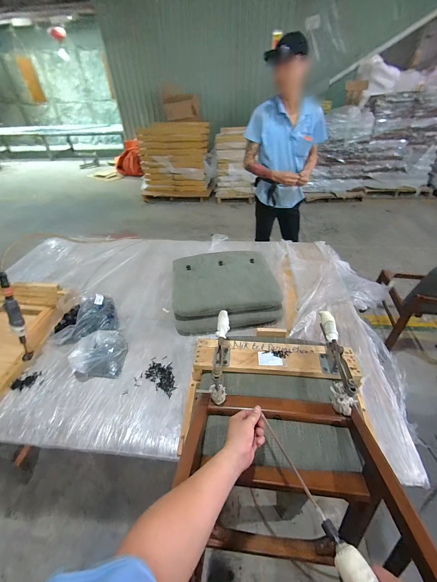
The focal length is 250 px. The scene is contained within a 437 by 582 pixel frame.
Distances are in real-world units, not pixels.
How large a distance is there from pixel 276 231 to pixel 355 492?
5.426ft

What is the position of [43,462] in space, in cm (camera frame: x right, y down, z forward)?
(-90.9, 89.3, 129.9)

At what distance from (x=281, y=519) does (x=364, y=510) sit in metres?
0.705

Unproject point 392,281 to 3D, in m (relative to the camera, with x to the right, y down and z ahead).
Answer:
(1.127, -0.060, 1.613)

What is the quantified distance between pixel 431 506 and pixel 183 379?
1.363 metres

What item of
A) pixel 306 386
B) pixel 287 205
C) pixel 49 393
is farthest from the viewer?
pixel 287 205

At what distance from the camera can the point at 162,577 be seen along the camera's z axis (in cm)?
31.1

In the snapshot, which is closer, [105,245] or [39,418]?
[39,418]

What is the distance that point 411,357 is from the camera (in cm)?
163.6

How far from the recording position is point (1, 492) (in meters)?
1.199

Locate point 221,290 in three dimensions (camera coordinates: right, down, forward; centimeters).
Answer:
(1.2, -0.4, 105.0)

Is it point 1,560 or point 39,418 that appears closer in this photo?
point 39,418

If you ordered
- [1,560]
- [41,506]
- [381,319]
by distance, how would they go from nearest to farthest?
[1,560], [41,506], [381,319]

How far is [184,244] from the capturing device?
151.8 centimetres

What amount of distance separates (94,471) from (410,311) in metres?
2.028

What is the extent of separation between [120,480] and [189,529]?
3.901 feet

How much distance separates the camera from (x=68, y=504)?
118.1 centimetres

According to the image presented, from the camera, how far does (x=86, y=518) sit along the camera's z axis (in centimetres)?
117.3

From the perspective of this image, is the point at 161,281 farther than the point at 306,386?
Yes

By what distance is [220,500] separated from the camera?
42.4cm

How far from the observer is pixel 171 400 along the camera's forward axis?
0.792 m

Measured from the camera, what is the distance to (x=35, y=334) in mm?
959

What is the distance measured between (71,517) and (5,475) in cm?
40.4
